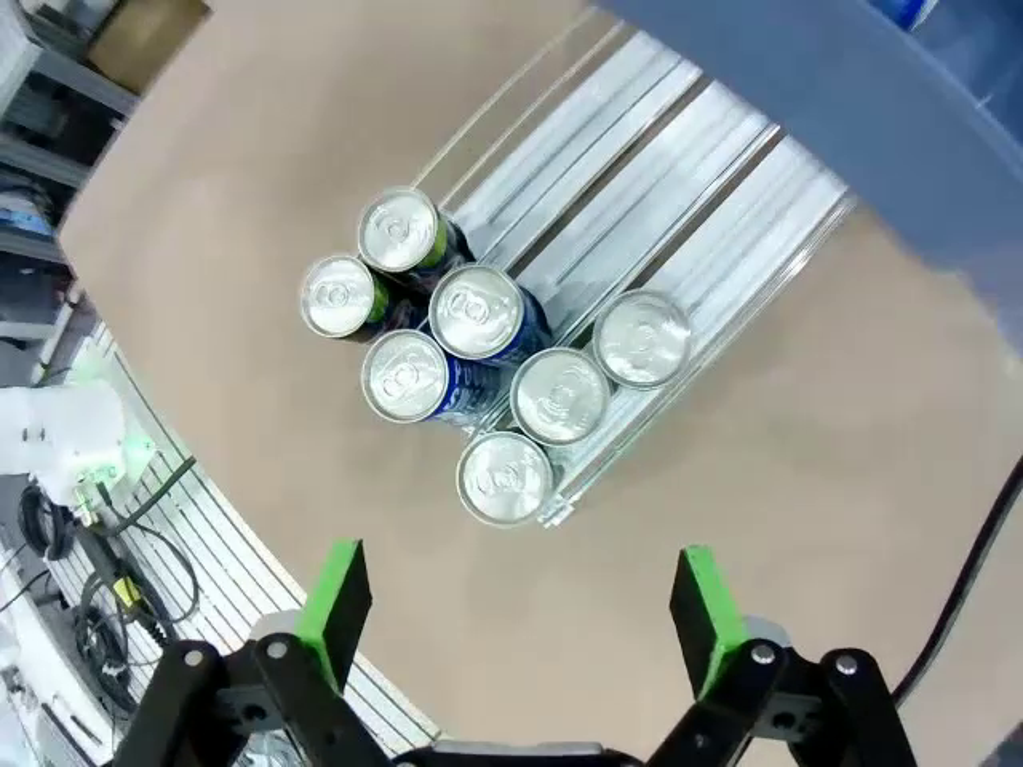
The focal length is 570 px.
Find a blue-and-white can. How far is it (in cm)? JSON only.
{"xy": [488, 320], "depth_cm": 30.5}
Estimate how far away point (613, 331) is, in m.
0.295
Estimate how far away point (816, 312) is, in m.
0.397
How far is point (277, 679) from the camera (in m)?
0.086
